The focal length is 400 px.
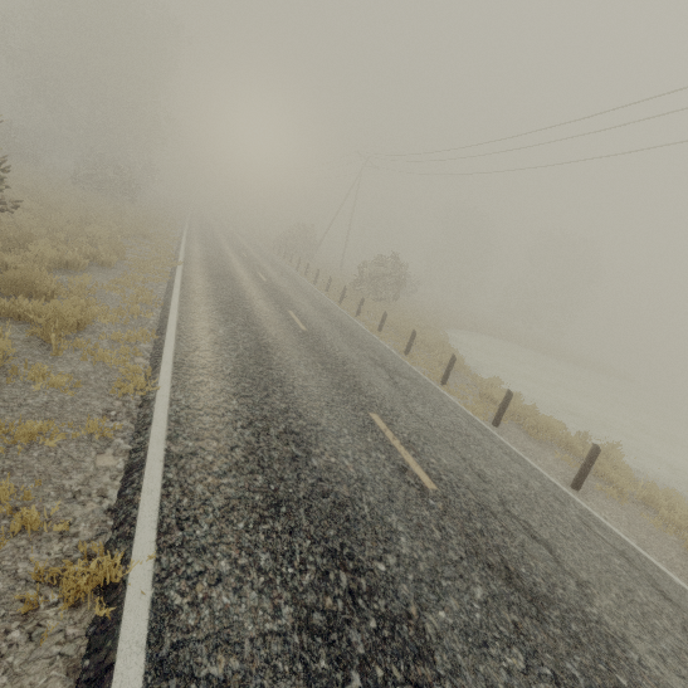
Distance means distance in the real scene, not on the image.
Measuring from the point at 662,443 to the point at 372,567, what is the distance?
2068cm

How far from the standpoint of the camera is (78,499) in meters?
3.88

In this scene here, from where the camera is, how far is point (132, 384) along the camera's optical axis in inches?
237

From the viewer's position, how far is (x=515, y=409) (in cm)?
1180

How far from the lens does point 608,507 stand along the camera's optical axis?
25.9ft

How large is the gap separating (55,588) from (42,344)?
15.6 ft

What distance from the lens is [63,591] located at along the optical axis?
9.74ft

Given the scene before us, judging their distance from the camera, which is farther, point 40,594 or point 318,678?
point 40,594

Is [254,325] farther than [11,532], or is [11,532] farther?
[254,325]

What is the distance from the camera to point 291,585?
11.3ft

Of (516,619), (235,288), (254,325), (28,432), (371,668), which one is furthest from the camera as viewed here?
(235,288)

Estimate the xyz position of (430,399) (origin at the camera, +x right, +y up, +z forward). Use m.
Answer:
(2.20, -1.40, 10.04)

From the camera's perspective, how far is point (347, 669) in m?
2.90

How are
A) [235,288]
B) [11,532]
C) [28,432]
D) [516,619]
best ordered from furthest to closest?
[235,288] → [28,432] → [516,619] → [11,532]

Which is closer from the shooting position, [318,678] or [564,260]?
[318,678]

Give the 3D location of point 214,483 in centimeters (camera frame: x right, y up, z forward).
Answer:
(-140, -152, 442)

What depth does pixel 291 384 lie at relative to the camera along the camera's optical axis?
7.73 m

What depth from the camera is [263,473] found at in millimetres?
4830

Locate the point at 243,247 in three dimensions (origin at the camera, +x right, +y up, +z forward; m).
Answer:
(-7.56, 7.31, 30.91)

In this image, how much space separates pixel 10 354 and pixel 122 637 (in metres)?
4.97
